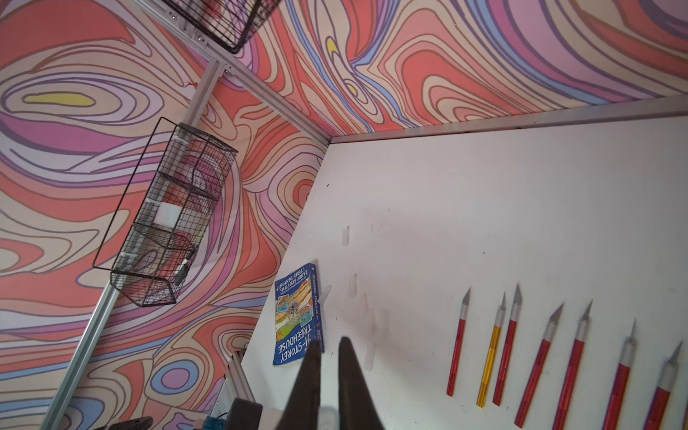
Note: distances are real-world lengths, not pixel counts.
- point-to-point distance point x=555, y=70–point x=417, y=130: 25.9 centimetres
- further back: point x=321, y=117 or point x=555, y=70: point x=321, y=117
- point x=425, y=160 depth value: 50.4 centimetres
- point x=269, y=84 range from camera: 70.2 centimetres
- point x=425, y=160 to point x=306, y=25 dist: 33.4 centimetres
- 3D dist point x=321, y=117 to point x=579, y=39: 57.1 centimetres
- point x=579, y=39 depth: 28.3 centimetres
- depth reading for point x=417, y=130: 56.1 centimetres
